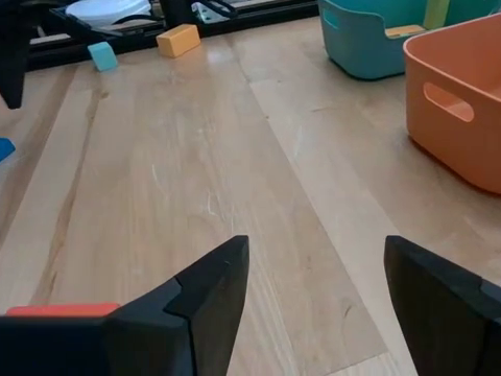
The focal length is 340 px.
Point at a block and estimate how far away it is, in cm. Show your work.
Location: (180, 40)
Opposite edges: (159, 50), (197, 31)
Apparent span = sqrt((197 - 159)^2 + (50 - 31)^2) = 42 px
Real span: about 6.8 cm
Depth = focal length * real span / apparent span = 340 * 6.8 / 42 = 55.0 cm
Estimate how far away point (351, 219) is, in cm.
24.5
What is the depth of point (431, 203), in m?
0.250
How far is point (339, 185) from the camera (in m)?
0.273
